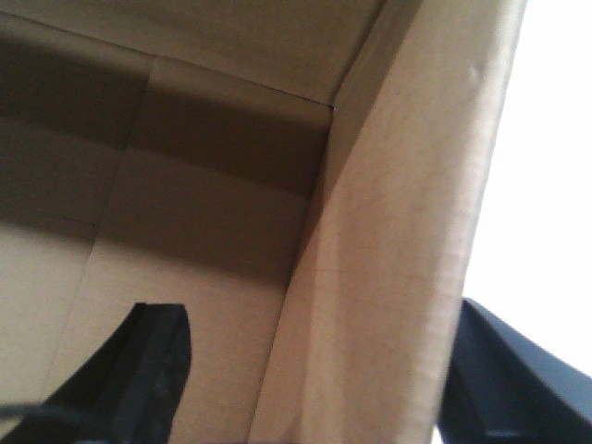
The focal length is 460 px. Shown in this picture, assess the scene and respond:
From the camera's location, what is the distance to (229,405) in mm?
284

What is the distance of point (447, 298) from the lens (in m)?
0.070

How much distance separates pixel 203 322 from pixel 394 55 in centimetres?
21.4

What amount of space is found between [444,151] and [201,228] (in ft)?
0.796

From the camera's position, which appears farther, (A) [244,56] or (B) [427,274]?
(A) [244,56]

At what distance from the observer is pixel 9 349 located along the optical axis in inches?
10.96

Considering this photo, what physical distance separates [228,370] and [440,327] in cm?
24.2

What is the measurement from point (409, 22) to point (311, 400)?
4.51 inches

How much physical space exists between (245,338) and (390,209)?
0.707 feet

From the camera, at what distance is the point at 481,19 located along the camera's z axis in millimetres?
82

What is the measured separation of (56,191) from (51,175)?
0.038ft

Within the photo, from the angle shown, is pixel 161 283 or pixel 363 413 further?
pixel 161 283

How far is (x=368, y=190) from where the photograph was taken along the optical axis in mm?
133

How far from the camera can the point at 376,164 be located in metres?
0.133

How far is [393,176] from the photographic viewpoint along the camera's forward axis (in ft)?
0.353

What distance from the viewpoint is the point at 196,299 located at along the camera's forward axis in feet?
0.965

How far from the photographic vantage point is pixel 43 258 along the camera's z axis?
294 mm

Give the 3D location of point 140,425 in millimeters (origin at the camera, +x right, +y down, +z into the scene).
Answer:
(-25, 36, 75)

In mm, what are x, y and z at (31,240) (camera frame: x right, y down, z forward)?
(-170, 22, 296)

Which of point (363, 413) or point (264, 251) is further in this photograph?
point (264, 251)

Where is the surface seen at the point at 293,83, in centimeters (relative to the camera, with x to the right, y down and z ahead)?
(-0.1, -8.2, 30.2)
